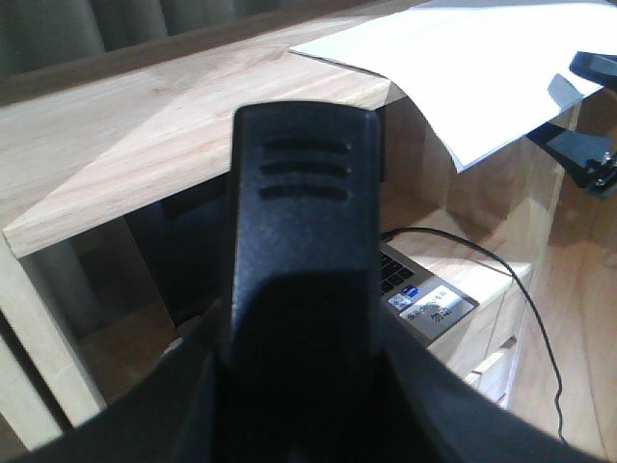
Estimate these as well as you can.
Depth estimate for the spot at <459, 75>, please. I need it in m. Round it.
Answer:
0.36 m
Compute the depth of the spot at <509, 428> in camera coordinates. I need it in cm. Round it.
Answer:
7 cm
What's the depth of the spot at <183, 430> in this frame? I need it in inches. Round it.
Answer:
3 in
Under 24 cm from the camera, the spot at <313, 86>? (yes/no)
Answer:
No
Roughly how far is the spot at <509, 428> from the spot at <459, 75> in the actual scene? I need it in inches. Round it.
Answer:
13 in
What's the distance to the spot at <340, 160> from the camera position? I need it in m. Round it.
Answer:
0.09 m
